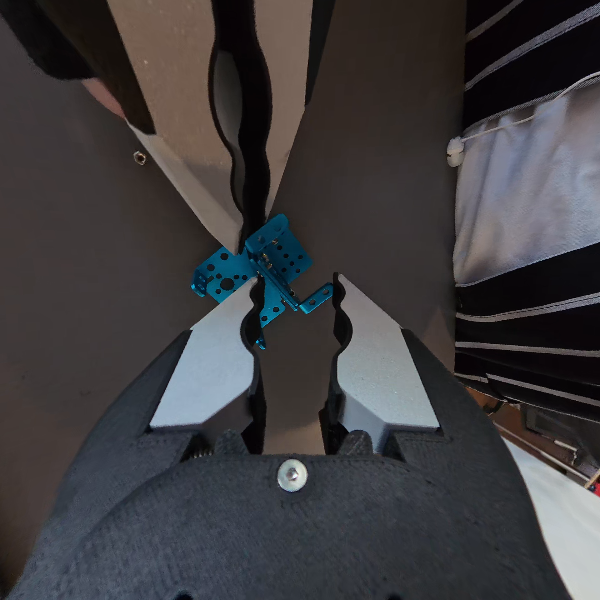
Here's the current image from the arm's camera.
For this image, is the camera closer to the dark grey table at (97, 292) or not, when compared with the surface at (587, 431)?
yes

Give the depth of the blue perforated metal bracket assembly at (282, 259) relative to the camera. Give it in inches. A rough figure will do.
about 6 in

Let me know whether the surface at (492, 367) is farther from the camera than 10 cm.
yes

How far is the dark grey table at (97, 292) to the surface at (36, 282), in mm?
about 24 mm

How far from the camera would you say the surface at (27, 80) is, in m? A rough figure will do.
about 0.11 m

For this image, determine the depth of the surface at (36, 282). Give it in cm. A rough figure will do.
about 12 cm

